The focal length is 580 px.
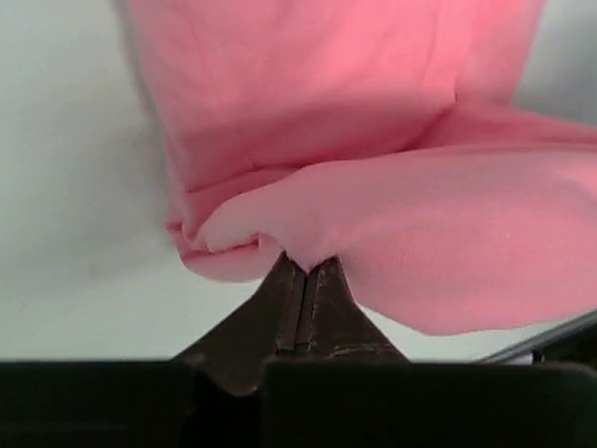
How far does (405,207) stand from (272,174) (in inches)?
5.41

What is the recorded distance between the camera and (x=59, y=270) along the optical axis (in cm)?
30.1

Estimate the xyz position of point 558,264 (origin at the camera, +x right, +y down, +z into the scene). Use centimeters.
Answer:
(9.0, 1.4, 19.3)

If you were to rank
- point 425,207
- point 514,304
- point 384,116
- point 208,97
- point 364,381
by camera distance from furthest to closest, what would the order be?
1. point 384,116
2. point 208,97
3. point 514,304
4. point 425,207
5. point 364,381

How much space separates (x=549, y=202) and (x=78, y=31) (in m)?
0.20

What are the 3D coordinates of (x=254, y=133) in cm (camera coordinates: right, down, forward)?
(-2.1, -4.5, 28.4)

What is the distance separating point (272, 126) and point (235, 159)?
25 millimetres

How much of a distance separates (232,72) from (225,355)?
20.3 cm

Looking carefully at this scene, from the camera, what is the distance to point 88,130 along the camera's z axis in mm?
268

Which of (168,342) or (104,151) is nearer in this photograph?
(104,151)

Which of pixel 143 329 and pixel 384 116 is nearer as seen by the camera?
pixel 384 116

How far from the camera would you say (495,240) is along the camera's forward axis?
0.18 metres

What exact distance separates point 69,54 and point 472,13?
0.20 metres

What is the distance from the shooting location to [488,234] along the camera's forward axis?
178 millimetres

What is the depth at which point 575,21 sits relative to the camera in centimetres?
33.1

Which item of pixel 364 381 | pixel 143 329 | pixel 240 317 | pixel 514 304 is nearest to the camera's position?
pixel 364 381

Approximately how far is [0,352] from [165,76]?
17.6 cm

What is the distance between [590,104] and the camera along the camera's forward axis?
0.37 metres

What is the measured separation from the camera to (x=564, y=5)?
0.32 metres

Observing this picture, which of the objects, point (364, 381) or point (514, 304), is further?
point (514, 304)

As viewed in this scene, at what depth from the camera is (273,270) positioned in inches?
5.02

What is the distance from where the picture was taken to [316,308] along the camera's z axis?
103mm

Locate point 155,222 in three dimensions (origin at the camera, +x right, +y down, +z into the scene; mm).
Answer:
(-75, -1, 305)
